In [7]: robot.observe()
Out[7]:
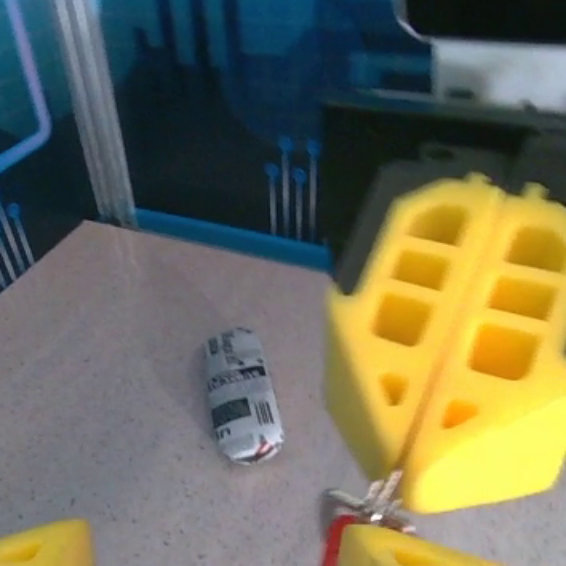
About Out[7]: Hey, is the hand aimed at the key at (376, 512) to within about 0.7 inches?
No.
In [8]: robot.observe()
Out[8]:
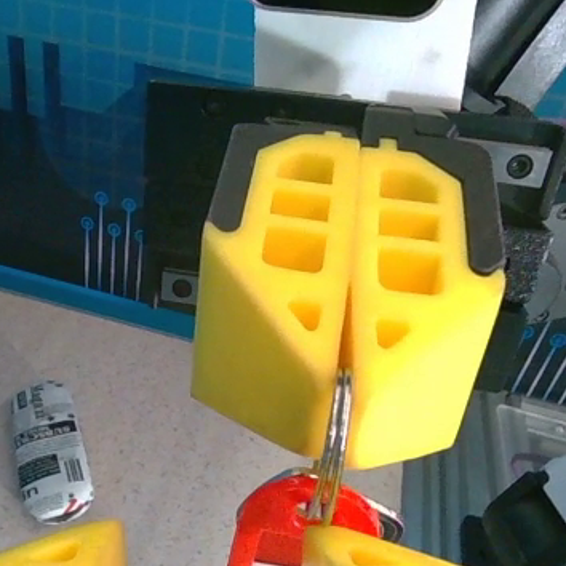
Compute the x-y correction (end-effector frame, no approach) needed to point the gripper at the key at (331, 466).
Right: 0.6 inches, then up: 0.7 inches.
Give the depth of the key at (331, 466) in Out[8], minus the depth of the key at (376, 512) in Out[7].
-1.1 inches.
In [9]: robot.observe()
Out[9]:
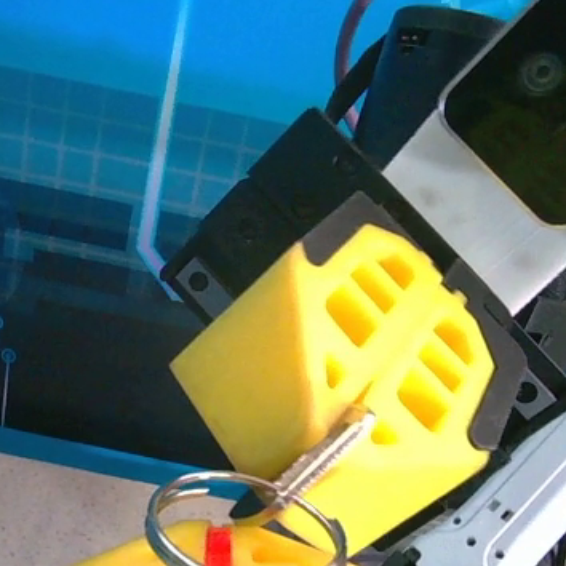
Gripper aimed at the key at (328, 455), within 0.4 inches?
No.
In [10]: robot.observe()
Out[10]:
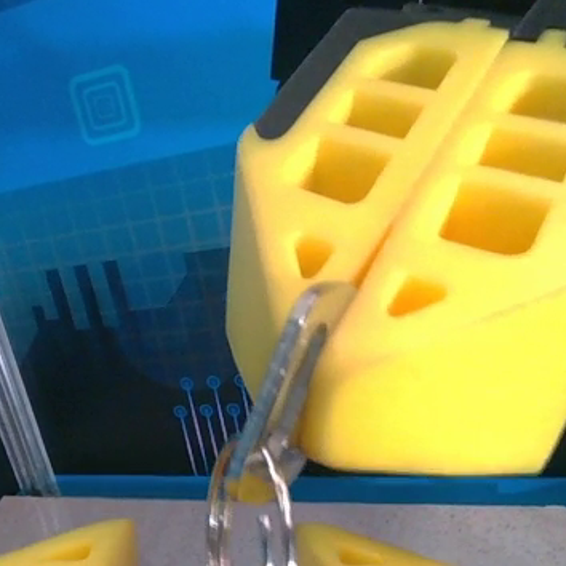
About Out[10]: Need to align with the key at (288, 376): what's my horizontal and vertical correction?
Right: 0.3 inches, then up: 1.6 inches.
